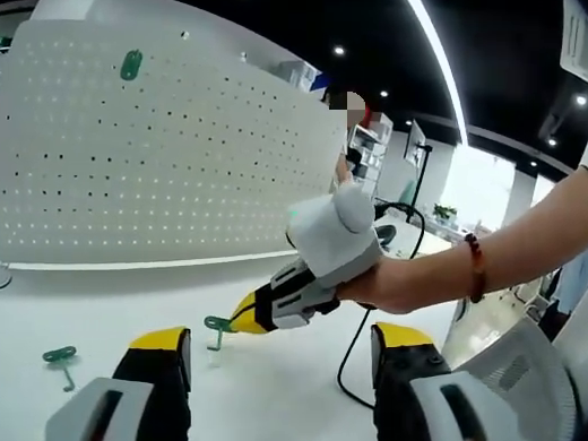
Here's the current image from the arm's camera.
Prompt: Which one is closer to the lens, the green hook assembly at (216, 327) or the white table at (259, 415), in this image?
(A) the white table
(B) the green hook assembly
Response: (A) the white table

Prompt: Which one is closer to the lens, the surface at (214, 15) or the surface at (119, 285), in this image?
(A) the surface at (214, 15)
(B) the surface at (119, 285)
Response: (B) the surface at (119, 285)

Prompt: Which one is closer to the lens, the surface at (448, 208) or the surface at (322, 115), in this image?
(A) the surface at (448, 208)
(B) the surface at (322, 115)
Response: (B) the surface at (322, 115)

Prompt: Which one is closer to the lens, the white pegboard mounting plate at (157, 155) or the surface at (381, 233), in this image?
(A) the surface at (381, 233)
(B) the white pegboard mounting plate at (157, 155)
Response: (B) the white pegboard mounting plate at (157, 155)

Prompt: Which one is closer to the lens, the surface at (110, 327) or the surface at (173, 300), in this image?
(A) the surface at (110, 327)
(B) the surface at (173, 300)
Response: (A) the surface at (110, 327)

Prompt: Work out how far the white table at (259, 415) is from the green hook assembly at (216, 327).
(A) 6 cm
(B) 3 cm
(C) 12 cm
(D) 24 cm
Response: (C) 12 cm

